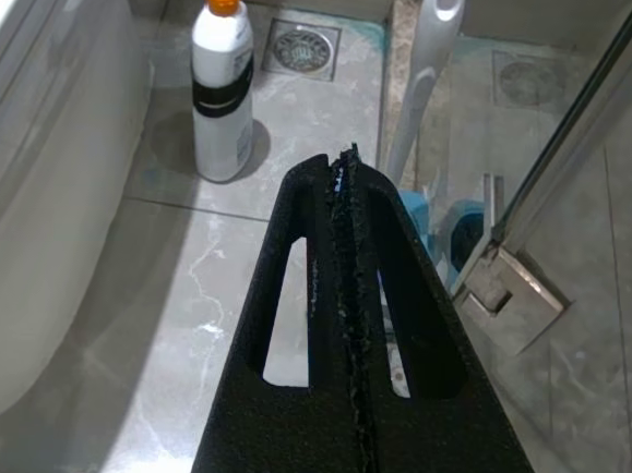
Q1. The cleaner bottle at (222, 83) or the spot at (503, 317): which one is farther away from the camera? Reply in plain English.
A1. Between the cleaner bottle at (222, 83) and the spot at (503, 317), the object deeper in the scene is the cleaner bottle at (222, 83).

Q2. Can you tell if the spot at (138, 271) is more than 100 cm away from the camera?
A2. No.

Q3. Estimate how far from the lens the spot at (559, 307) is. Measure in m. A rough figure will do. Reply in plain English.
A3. Relative to the camera, the spot at (559, 307) sits at a depth of 0.44 m.

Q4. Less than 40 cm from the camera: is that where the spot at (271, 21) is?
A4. No.

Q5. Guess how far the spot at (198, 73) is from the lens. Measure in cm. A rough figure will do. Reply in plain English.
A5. Measured from the camera, the spot at (198, 73) is 69 cm away.

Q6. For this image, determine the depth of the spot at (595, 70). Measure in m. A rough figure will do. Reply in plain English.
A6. The spot at (595, 70) sits 0.33 m from the camera.

